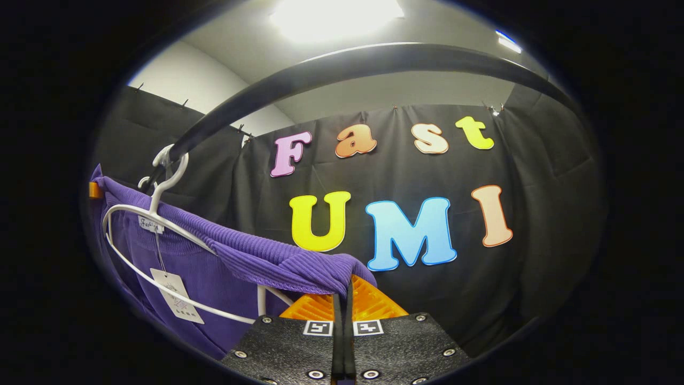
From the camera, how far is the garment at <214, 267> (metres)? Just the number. 0.138
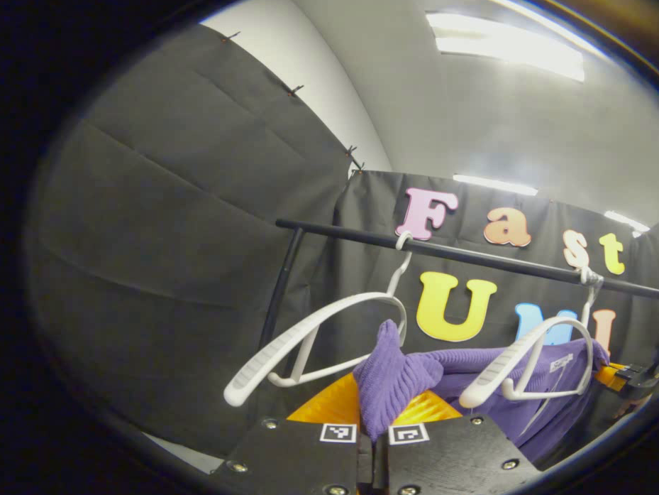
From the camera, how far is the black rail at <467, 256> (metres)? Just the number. 0.237
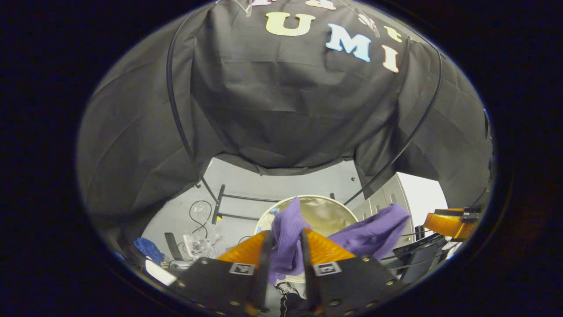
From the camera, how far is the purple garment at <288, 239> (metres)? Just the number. 0.121
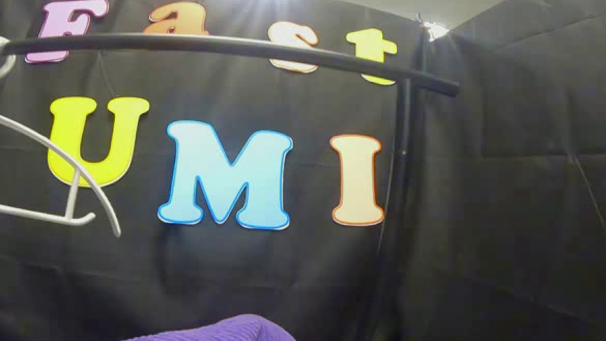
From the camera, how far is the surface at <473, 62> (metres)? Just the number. 0.923
